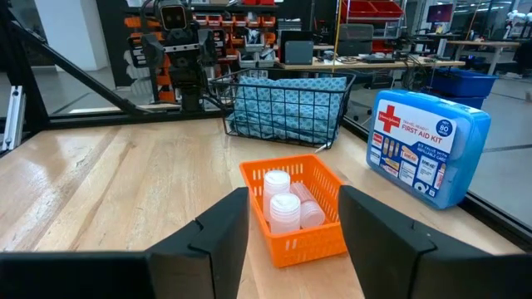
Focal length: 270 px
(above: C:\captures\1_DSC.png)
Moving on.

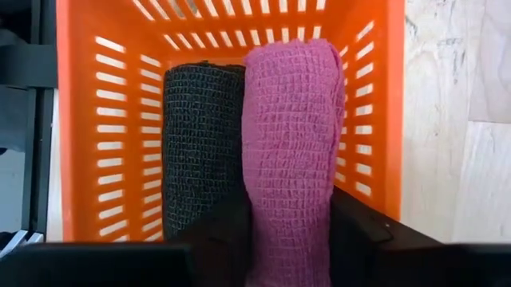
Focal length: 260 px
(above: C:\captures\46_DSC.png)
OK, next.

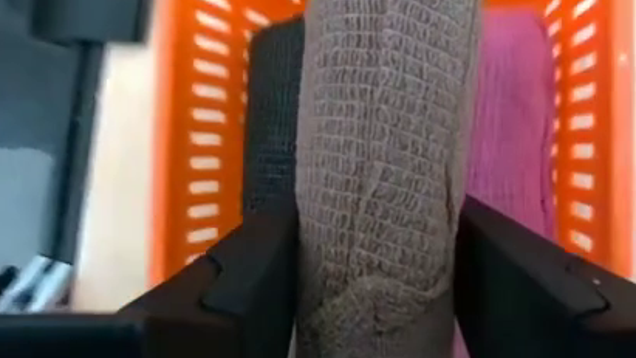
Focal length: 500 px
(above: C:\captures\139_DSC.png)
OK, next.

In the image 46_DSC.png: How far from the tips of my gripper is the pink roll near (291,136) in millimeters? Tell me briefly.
36 mm in a straight line.

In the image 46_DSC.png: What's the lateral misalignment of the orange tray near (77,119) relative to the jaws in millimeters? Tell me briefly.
Should be 73 mm left.

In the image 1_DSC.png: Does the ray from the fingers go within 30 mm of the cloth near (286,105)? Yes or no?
no

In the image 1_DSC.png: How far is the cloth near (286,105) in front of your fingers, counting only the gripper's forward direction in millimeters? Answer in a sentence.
It's 438 mm.

